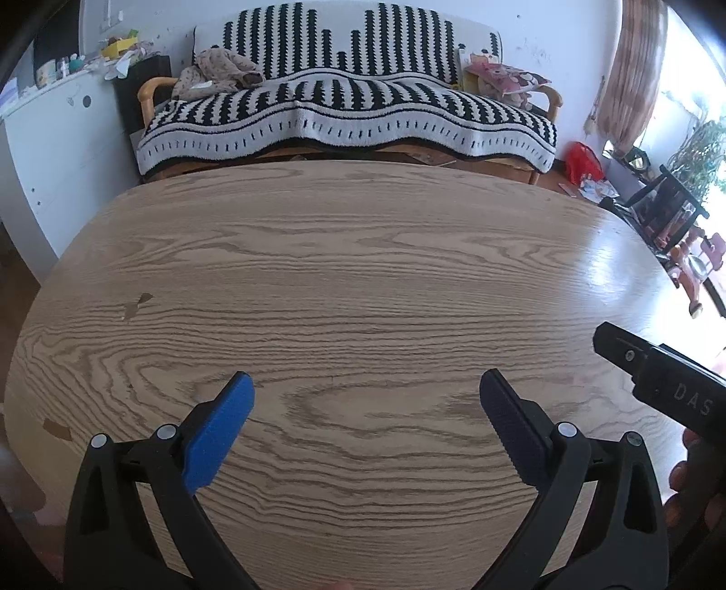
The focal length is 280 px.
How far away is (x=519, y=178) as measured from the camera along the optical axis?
1.34 meters

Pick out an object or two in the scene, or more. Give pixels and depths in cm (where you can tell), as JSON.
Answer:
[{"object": "wooden table", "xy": [363, 254], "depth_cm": 27.4}, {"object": "black-and-white striped blanket", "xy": [345, 114], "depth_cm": 74.3}, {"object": "white cabinet", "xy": [41, 149]}]

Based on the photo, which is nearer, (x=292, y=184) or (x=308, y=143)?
(x=292, y=184)

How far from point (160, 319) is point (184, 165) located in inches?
34.13

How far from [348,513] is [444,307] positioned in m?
0.18

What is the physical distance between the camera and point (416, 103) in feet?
2.46

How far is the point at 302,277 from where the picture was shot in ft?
0.82

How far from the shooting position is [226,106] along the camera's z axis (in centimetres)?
67.9

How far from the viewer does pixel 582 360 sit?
206mm

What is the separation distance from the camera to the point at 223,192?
346mm

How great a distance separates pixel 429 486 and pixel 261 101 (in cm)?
99.2

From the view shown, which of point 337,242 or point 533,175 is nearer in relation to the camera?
point 337,242

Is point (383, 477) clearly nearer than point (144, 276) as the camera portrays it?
Yes

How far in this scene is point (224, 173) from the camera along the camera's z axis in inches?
15.15

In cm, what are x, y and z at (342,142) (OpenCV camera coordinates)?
(-7.2, -49.3, 80.9)

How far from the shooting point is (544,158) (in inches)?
35.13

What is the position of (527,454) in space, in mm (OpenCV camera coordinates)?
(50, 50, 65)

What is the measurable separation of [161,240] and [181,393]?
0.703ft
